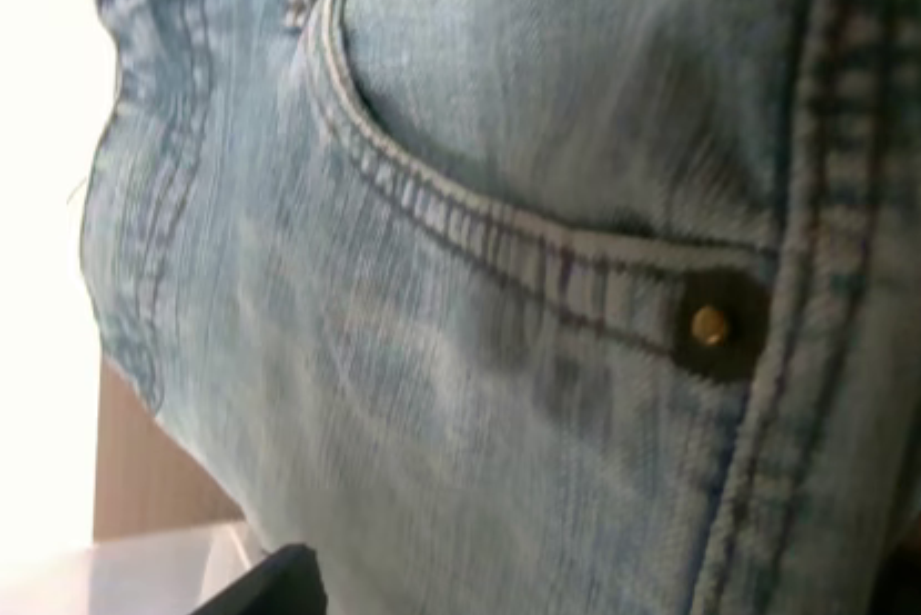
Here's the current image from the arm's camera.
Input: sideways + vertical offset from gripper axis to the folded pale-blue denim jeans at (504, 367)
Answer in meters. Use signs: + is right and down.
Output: (-0.005, -0.023)
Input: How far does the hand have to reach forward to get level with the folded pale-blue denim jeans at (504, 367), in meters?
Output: 0.016
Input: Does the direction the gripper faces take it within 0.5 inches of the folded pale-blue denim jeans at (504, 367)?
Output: No.
